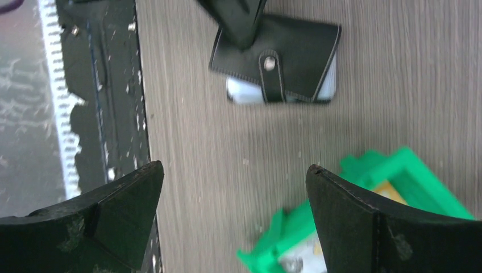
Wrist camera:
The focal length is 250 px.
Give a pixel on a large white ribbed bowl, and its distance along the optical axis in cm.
I don't see a large white ribbed bowl.
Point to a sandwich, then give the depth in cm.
The camera can't see the sandwich from here.
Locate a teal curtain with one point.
I don't see a teal curtain.
Along the gripper's pointing direction, would the holder at pixel [284, 56] lie beyond a 8 centimeters advance?
Yep
